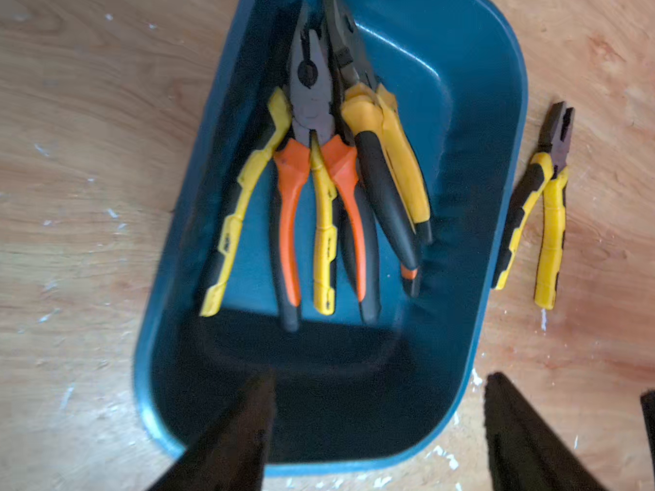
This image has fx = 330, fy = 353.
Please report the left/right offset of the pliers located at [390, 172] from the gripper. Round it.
0.01 m right
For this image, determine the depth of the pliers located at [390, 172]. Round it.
0.20 m
